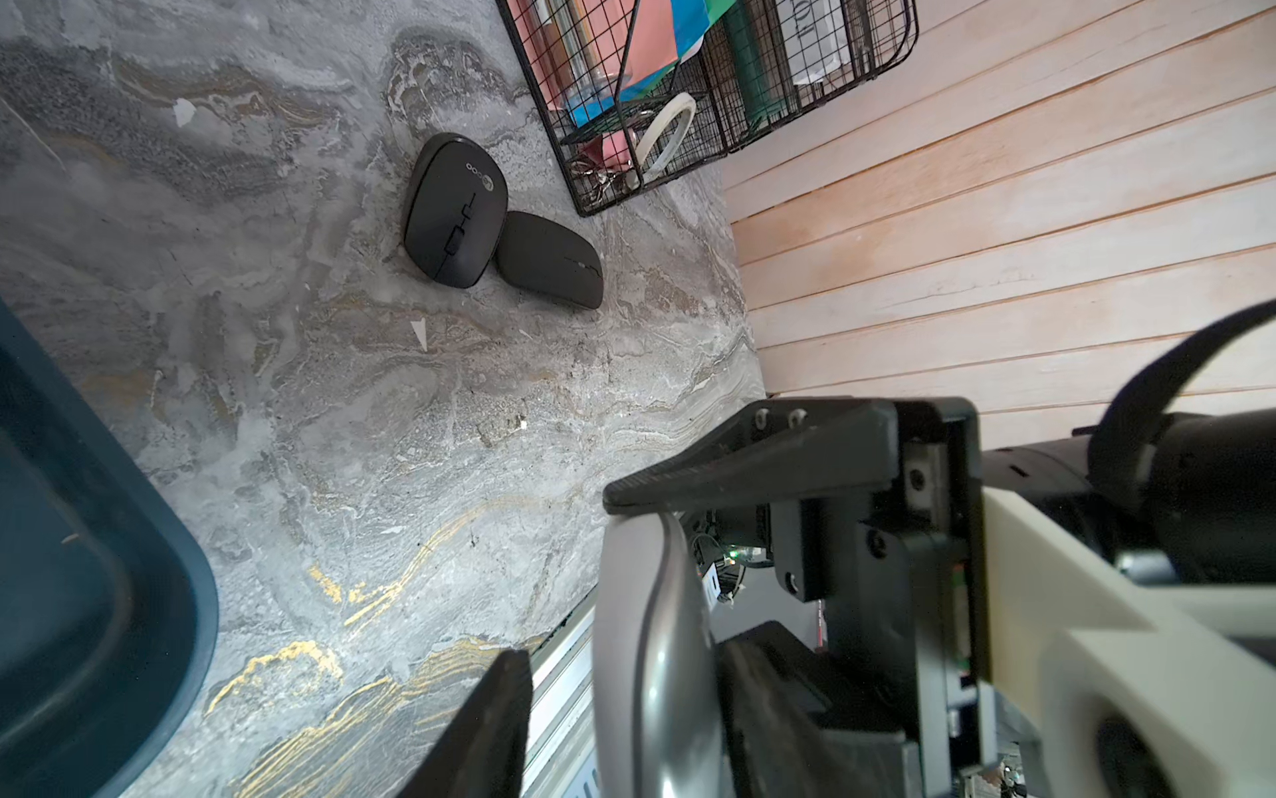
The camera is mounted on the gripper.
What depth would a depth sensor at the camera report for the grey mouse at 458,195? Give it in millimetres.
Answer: Roughly 275 mm.
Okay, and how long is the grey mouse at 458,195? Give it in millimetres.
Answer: Roughly 88 mm.
